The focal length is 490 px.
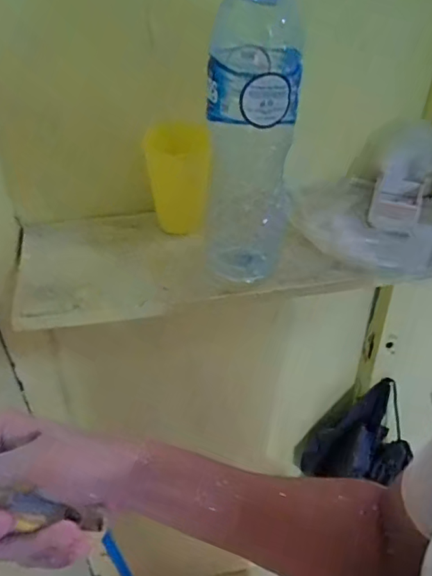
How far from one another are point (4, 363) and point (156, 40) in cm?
49.4

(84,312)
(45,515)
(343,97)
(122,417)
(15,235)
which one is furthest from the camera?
(122,417)

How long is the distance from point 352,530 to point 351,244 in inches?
13.18

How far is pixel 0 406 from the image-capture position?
2.415ft

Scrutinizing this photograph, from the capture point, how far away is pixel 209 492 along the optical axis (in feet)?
1.135

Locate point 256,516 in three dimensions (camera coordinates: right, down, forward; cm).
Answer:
(2.9, 16.4, 35.7)

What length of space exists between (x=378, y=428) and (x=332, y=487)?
665 mm

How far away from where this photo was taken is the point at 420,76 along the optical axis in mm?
552

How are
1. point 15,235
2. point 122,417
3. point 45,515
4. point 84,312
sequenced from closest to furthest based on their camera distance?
point 45,515 → point 84,312 → point 15,235 → point 122,417

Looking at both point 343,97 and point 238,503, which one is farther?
point 343,97

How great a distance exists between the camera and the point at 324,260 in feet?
1.914

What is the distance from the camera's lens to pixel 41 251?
23.58 inches

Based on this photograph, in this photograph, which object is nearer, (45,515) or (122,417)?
(45,515)

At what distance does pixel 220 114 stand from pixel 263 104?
0.043 meters

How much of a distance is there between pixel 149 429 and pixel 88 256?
653 millimetres

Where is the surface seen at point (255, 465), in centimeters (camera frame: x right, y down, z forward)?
(9.2, 41.5, 116.1)

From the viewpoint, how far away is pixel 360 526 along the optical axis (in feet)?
1.238

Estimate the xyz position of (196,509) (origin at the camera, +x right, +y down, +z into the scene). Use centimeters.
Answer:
(-1.4, 15.5, 34.7)

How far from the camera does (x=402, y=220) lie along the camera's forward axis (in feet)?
2.020

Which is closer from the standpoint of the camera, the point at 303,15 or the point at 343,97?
the point at 303,15

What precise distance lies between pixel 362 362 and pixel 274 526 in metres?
0.619

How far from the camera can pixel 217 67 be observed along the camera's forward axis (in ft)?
1.370

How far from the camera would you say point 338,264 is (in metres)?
0.584
